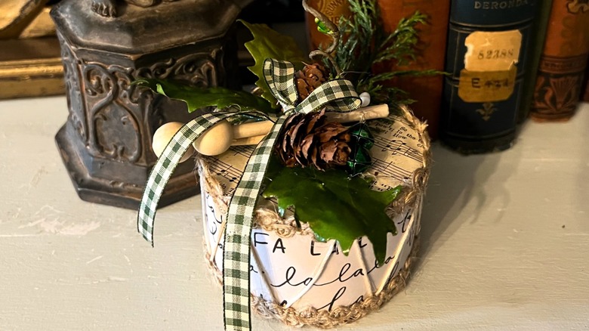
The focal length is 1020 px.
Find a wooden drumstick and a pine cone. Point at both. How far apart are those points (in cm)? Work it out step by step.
Wooden drumstick: at (257, 131), depth ≈ 48.9 cm
Pine cone: at (314, 142), depth ≈ 46.5 cm
Gap across the image ≈ 2.7 cm
Depth gap = 48.9 - 46.5 = 2.4 cm
Distance = sqrt(gap across the image^2 + depth gap^2) = sqrt(2.7^2 + 2.4^2) = 3.6 cm
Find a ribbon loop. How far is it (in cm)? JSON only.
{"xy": [282, 82], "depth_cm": 49.2}
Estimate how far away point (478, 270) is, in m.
0.52
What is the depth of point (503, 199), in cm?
57.3
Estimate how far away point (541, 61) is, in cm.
60.8
